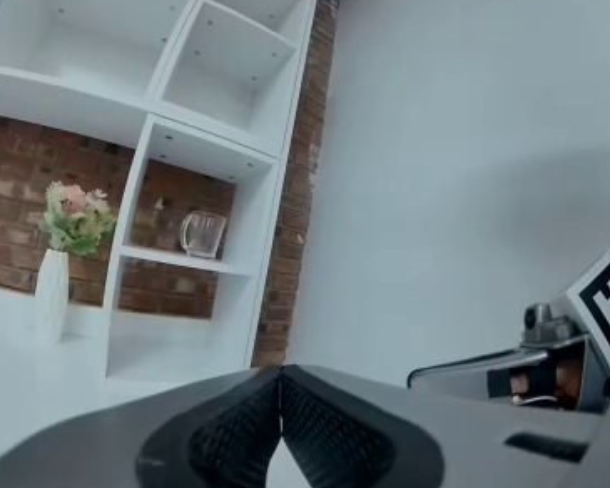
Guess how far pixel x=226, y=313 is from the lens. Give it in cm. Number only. 59.2
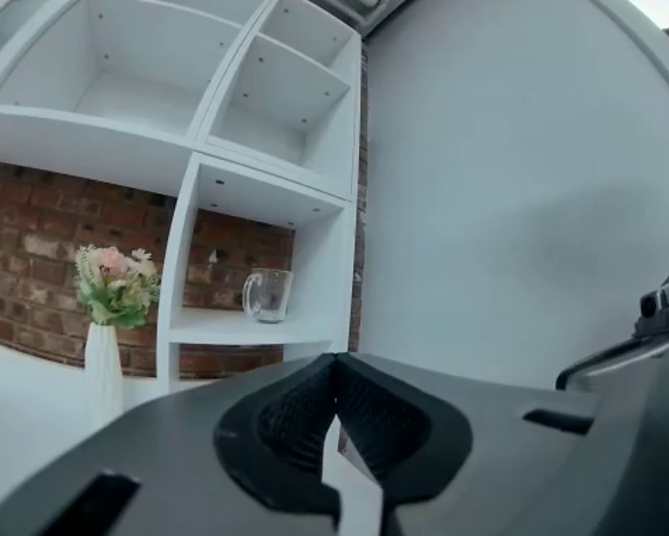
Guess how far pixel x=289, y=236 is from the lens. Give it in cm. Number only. 65.5
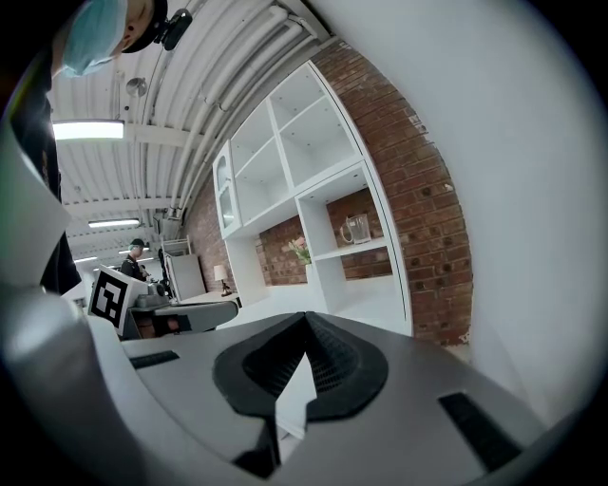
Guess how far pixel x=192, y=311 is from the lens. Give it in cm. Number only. 12.8
